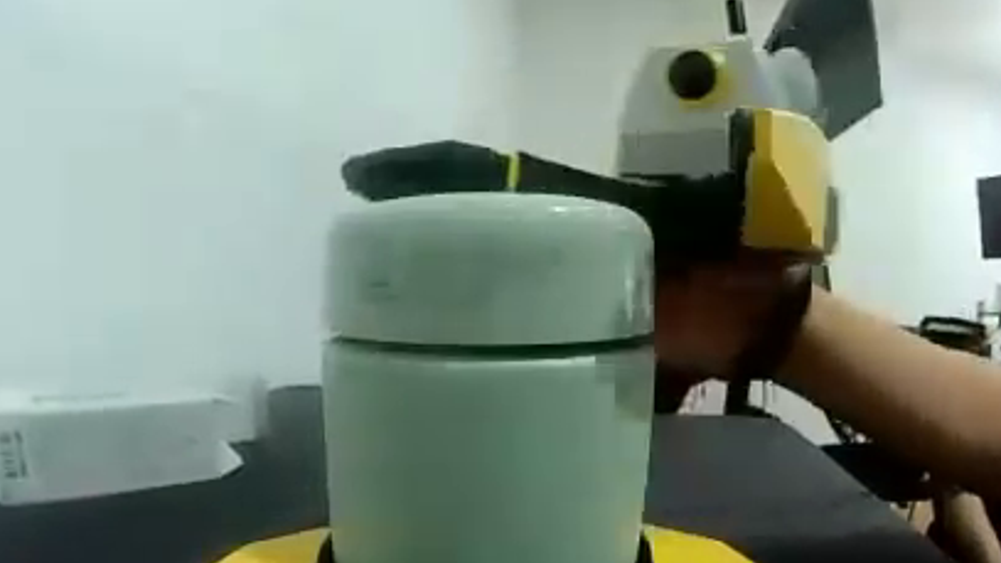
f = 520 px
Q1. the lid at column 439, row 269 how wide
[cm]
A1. 2.0cm

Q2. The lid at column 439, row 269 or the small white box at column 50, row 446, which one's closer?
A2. the lid

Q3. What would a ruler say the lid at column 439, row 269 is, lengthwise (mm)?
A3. 50mm

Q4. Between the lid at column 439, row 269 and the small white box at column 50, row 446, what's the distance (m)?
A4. 0.342m

